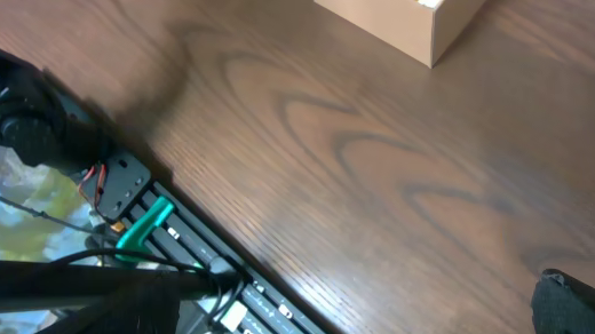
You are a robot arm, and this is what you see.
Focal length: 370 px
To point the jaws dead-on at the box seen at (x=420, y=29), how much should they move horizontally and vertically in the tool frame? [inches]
Move the gripper 2.8 in to the right and 1.5 in up.
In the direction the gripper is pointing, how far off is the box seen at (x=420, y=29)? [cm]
34.2 cm more.
